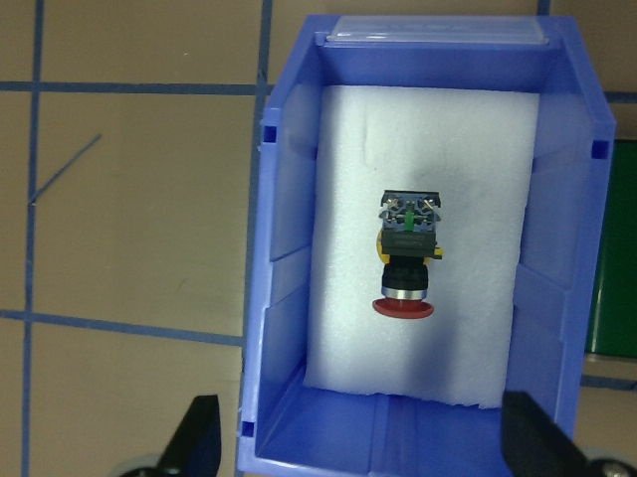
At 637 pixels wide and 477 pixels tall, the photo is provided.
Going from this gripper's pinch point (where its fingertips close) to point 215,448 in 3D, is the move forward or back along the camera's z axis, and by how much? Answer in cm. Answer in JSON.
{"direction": "back", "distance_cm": 2.0}

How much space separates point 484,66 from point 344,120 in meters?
0.114

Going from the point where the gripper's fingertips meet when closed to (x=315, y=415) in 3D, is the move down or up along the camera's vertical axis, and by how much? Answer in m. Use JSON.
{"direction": "down", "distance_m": 0.079}

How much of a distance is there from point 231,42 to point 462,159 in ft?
0.775

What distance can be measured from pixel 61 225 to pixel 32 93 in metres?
0.136

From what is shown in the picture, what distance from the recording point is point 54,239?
0.472 m

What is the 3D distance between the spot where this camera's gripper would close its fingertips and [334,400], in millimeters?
237

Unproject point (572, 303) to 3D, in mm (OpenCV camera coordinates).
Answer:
(144, 36, 265)

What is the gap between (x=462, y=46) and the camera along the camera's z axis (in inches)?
13.06

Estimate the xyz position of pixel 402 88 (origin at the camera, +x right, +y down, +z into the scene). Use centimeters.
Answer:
(6.6, -12.4, 37.6)

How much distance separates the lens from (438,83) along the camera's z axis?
36.8 centimetres

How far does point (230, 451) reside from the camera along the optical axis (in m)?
0.455

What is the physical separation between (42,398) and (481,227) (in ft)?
1.557

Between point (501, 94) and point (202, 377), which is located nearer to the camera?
point (501, 94)

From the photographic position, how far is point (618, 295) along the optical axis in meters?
0.319

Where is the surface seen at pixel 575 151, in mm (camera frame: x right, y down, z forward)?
(153, -54, 278)

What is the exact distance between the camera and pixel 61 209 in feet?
1.535

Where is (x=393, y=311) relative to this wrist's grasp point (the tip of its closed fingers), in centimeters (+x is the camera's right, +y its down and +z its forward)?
(3.1, -1.5, 11.7)

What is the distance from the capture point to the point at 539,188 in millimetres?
336

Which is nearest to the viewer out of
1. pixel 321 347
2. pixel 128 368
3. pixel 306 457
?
pixel 306 457

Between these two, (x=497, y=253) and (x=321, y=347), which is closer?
(x=497, y=253)

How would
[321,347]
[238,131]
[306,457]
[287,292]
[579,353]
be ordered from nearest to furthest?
[579,353]
[306,457]
[287,292]
[321,347]
[238,131]

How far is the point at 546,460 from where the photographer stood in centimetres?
11.5

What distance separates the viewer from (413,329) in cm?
38.3

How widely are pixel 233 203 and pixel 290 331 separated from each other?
0.146m

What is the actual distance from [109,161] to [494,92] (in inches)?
14.12

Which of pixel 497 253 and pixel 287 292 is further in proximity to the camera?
pixel 497 253
